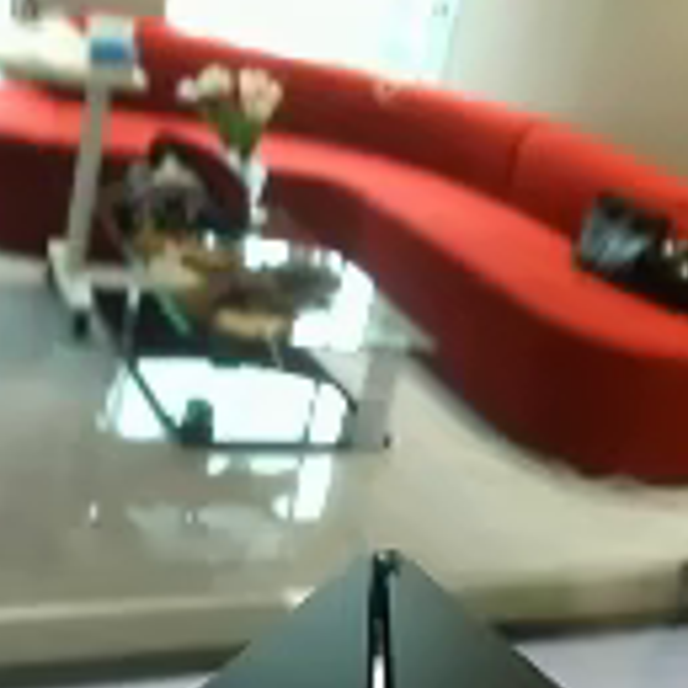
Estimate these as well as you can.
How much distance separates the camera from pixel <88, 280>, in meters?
2.491 meters
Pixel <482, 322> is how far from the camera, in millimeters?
2730 millimeters
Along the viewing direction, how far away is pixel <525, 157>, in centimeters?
346.6 centimeters
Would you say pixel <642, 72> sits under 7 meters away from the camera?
yes
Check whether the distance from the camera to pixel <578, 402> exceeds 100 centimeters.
yes
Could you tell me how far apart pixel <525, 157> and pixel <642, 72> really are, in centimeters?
37.3 centimeters
